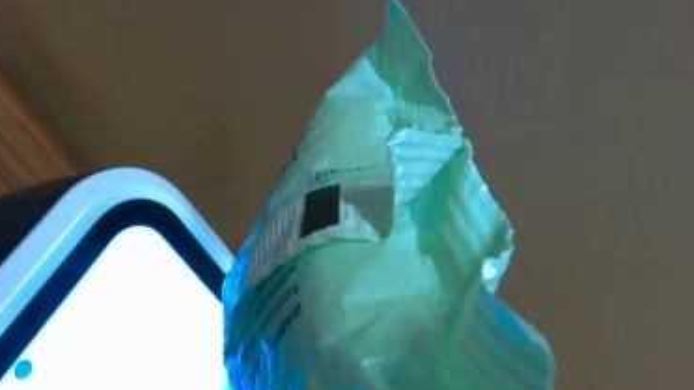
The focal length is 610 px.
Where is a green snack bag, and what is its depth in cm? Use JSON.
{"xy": [388, 364], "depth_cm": 6.8}
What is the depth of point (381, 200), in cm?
8.1
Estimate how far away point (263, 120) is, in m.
0.222
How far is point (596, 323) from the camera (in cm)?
27.1
